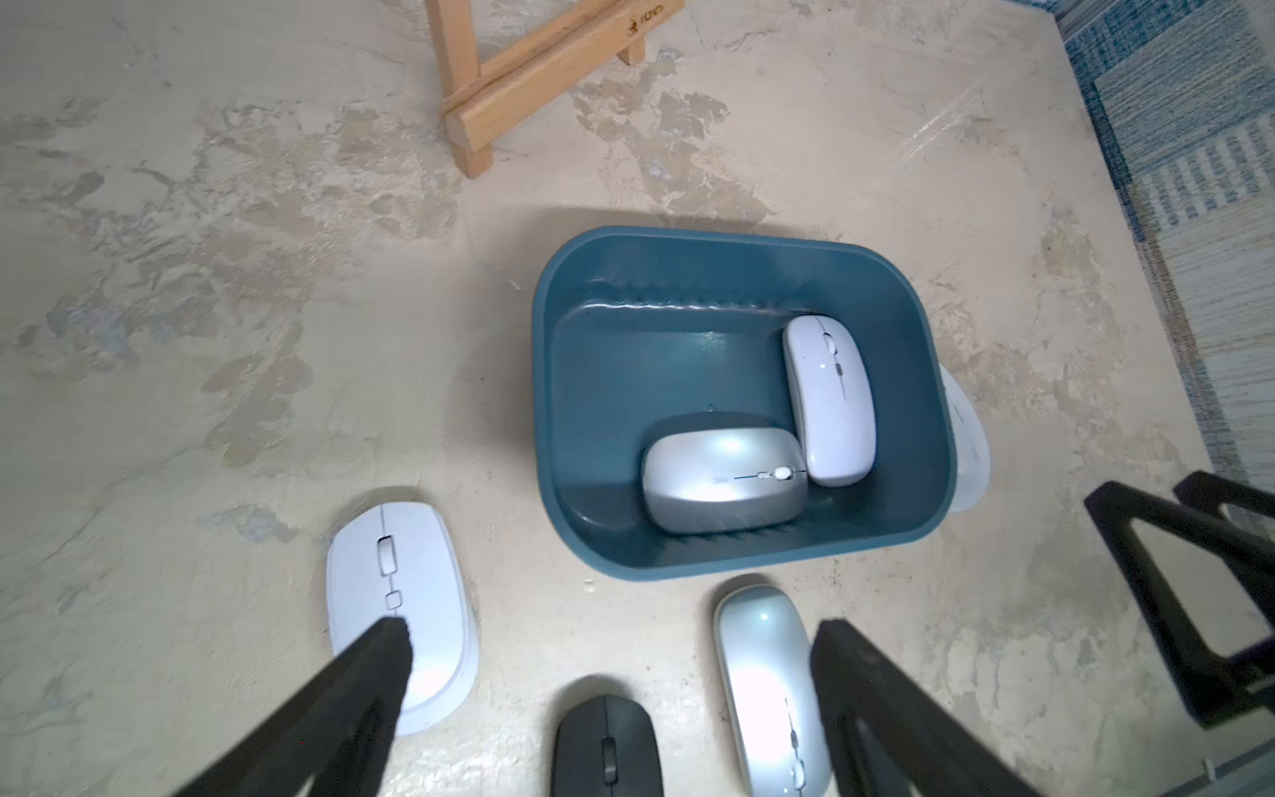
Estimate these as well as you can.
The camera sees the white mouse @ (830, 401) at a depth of 28.9 centimetres.
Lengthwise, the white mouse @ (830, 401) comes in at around 10.9 centimetres.
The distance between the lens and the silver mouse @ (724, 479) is 25.8 centimetres.
